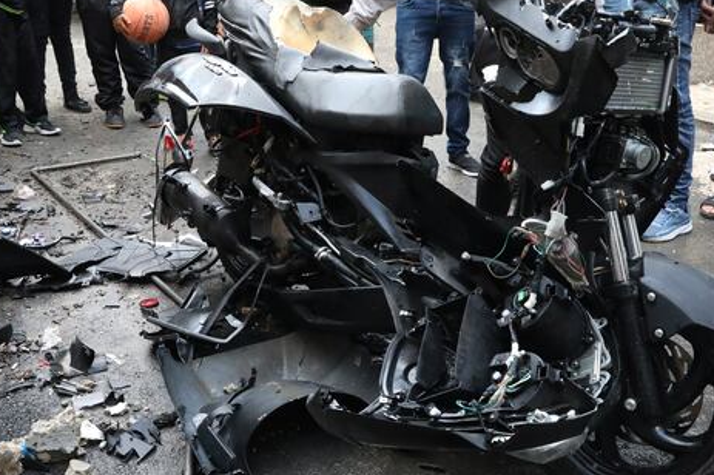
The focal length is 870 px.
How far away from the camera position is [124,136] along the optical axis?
6.84 meters

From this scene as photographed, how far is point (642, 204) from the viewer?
2370mm

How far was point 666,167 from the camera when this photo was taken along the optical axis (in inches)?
92.7

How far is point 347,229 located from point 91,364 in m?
1.20

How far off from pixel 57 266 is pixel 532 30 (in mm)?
2801

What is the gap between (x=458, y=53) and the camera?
534 cm

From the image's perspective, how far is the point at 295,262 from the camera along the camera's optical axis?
3.24 meters

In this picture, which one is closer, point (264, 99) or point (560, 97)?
point (560, 97)

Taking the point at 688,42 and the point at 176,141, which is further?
the point at 688,42

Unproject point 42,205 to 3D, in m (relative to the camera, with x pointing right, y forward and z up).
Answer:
(-1.87, 5.34, 0.19)

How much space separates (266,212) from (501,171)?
3.17 feet

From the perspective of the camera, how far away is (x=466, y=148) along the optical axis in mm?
5816

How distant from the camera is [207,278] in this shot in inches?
166

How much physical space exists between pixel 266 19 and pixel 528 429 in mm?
1940

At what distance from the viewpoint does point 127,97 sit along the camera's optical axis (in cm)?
806

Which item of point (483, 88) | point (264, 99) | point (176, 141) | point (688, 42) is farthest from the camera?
point (688, 42)

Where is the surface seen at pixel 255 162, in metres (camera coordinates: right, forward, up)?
(-0.39, 3.40, 0.29)

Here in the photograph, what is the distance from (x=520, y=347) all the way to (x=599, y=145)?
590 millimetres

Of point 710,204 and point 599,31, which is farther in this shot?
point 710,204

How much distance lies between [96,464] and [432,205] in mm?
1385

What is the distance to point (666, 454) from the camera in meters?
2.56

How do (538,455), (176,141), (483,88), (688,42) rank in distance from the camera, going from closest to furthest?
(538,455) → (483,88) → (176,141) → (688,42)

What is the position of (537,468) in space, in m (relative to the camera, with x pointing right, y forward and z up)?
(0.58, 2.78, -0.75)
